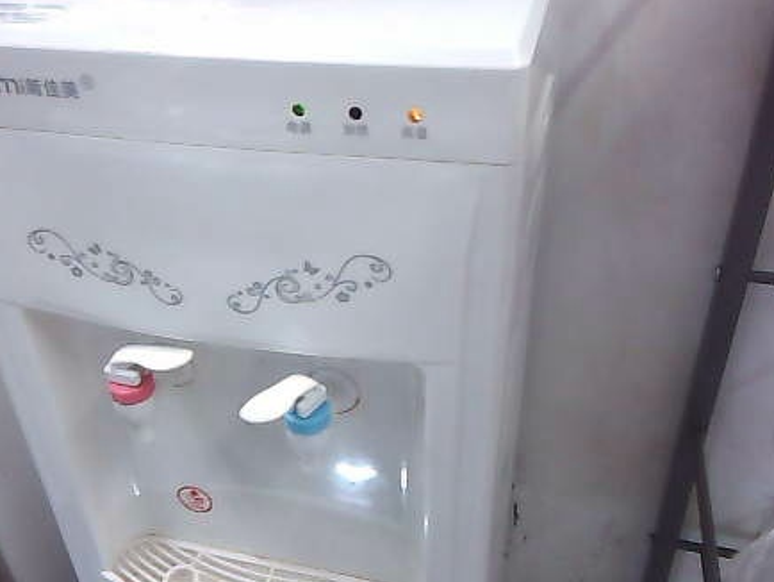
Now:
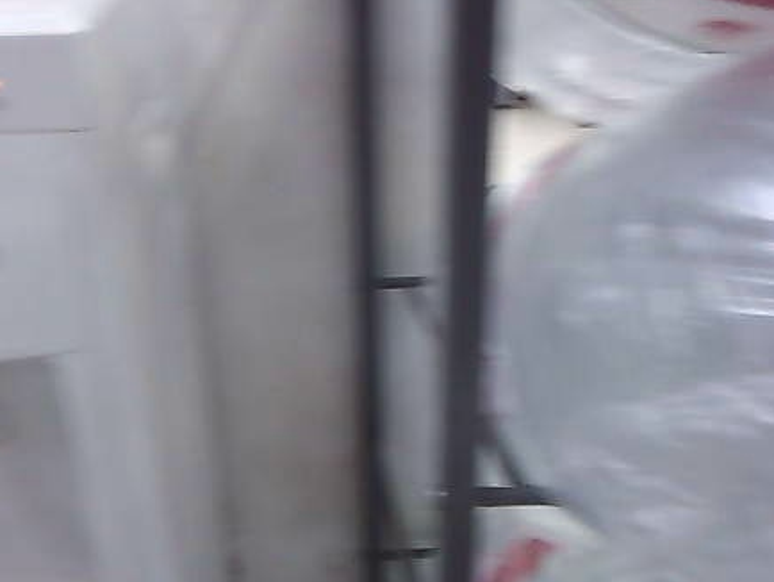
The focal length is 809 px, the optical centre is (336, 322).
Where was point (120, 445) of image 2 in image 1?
[466, 454]
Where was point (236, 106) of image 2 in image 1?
[625, 65]
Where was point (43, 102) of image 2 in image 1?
[470, 137]
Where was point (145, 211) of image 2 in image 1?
[533, 226]
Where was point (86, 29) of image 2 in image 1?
[528, 61]
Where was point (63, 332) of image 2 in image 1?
[437, 349]
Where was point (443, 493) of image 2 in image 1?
out of view
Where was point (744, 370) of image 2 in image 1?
out of view
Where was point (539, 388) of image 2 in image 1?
out of view
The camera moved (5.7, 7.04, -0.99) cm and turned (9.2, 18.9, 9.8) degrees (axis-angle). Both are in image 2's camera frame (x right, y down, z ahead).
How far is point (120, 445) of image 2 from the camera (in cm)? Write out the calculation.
Same point in image 1: (466, 454)
Lens distortion: small
Without the rotation = (466, 454) rotated by (-9.2, -18.9, -9.8) degrees = (230, 590)
Disparity in y = 590 − 445 = 145 px
Pixels from centre = 590 − 322 = 268 px
Depth = (focal length × move down − pixels from centre × move ahead) / disparity = (809 × 7.04 − 268 × (-0.99)) / 145 = (5695.36 − (-265.32)) / 145 = 5960.68 / 145 = 41.1 cm
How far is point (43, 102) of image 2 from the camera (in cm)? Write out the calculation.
Same point in image 1: (470, 137)
Lens distortion: small
Without the rotation = (470, 137) rotated by (-9.2, -18.9, -9.8) degrees = (179, 273)
Disparity in y = 273 − 102 = 171 px
Pixels from centre = 273 − 322 = -49 px
Depth = (focal length × move down − pixels from centre × move ahead) / disparity = (809 × 7.04 − (-49) × (-0.99)) / 171 = (5695.36 − 48.51) / 171 = 5646.85 / 171 = 33.0 cm
